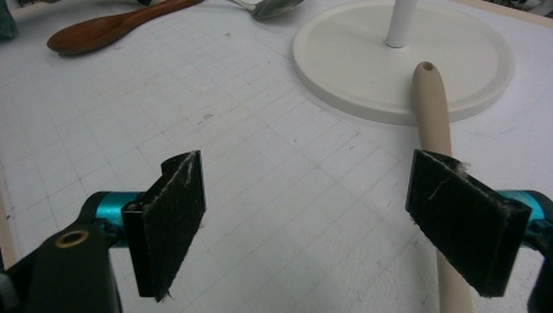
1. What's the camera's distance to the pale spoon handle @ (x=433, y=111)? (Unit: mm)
199 mm from the camera.
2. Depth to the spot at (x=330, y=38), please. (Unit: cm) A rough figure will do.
Close to 30 cm.
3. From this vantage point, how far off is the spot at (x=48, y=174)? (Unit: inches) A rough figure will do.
Looks like 9 in.
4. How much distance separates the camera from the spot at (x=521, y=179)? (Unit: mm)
I'd say 190 mm.
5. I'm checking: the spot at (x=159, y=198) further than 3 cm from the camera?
Yes.
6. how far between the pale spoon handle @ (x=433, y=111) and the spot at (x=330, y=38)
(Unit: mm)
Straight line: 148 mm.
